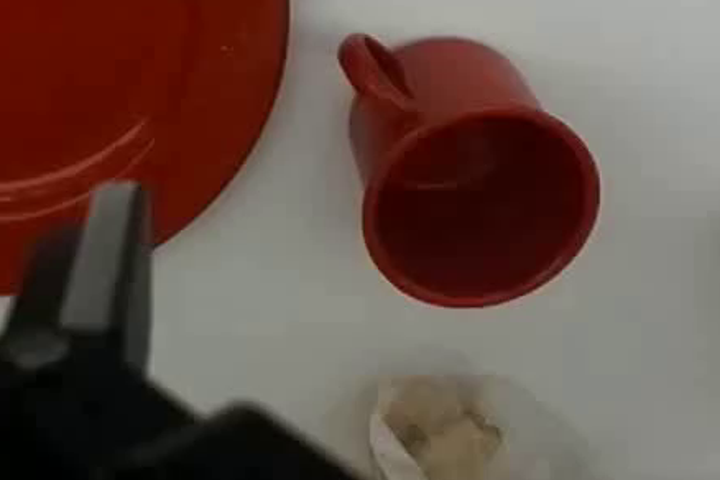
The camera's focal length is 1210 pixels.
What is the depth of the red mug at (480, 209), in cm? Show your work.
Actual size: about 11.0 cm
Endpoints: (457, 38), (494, 304)
Size in pixels = sqrt((494 - 457)^2 + (304 - 38)^2) = 269 px
Depth = focal length * actual size / size in pixels = 1210 * 11.0 / 269 = 49.5 cm
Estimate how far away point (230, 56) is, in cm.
49.8
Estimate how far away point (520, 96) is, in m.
0.467
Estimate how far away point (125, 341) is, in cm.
12.2
